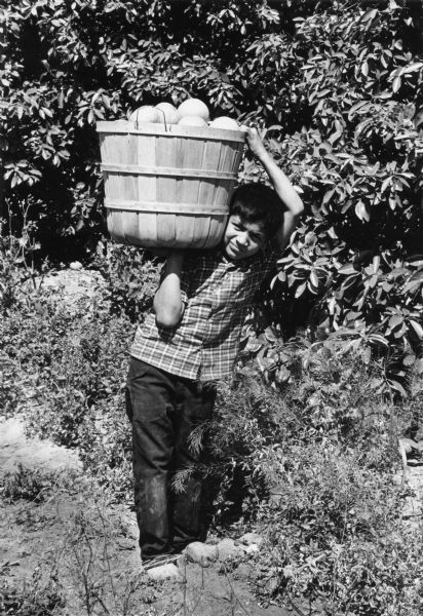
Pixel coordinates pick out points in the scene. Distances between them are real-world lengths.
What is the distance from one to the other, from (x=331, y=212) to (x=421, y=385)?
102cm

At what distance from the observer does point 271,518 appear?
2996 mm

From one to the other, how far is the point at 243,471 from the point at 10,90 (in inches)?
122

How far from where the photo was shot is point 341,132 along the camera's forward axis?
397 cm

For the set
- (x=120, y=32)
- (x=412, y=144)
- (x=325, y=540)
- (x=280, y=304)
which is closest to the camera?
(x=325, y=540)

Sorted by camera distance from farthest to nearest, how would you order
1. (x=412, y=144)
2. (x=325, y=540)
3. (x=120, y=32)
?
(x=120, y=32), (x=412, y=144), (x=325, y=540)

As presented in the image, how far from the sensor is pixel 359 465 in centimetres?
304

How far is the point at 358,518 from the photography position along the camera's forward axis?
2.76 metres

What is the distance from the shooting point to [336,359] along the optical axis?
3301 millimetres

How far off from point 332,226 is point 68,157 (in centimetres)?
231

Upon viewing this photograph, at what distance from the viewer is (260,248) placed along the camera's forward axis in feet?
9.41

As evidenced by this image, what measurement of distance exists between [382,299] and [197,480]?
1341mm

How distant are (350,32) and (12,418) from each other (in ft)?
8.07

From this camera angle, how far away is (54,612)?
265 cm

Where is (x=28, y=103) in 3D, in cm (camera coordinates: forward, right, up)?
(543, -115, 128)

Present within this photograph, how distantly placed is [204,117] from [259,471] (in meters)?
1.30

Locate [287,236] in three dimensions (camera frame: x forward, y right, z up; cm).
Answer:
(290, 26, 24)

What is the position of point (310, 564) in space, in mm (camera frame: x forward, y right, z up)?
(2781, 318, -823)

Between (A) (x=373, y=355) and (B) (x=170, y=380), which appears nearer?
(B) (x=170, y=380)

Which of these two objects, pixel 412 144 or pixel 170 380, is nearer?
pixel 170 380

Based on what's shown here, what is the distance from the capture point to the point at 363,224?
13.3 feet

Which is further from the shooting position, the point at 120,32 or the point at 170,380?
the point at 120,32

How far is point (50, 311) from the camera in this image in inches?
185
